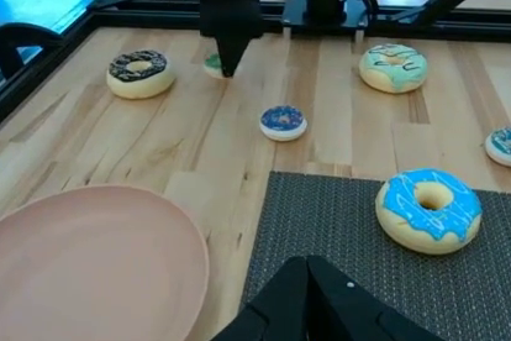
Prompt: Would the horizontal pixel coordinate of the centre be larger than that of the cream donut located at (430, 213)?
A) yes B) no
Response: B

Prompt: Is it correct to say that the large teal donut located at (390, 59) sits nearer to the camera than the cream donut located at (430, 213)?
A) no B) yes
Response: A

